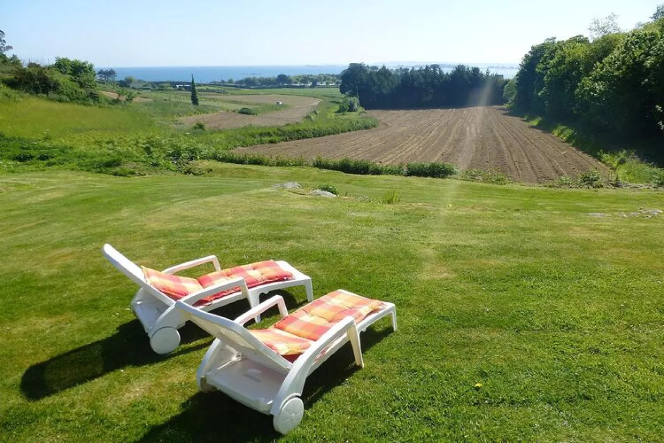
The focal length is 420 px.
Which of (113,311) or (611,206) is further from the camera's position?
(611,206)

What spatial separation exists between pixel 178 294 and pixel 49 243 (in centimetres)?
685

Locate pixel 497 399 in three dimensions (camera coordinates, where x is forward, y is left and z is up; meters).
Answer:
(4.57, -1.78, -1.92)

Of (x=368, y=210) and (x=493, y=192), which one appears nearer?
(x=368, y=210)

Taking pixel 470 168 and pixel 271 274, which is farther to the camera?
pixel 470 168

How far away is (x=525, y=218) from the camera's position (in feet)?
38.4

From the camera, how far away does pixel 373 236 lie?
9.87 meters

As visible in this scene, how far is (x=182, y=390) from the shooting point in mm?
4863

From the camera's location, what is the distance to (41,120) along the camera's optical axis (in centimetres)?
3681

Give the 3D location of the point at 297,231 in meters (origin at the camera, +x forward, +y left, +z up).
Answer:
(10.38, 0.84, -0.23)

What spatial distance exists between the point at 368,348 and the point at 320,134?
176 feet

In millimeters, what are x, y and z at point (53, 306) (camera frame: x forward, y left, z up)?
(7094, 4664, -1420)

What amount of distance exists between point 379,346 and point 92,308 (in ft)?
15.6

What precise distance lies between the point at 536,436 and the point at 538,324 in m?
2.17

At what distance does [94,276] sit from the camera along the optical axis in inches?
325

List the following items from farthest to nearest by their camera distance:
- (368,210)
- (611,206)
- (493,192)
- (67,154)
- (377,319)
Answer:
(67,154)
(493,192)
(611,206)
(368,210)
(377,319)

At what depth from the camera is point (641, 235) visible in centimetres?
973

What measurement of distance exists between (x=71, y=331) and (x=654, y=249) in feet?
35.3

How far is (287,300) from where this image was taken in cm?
720

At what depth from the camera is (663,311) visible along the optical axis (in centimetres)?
612

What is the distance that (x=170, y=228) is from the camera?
1127 cm

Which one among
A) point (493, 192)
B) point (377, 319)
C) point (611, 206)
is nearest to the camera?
point (377, 319)

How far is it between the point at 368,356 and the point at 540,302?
2.99m
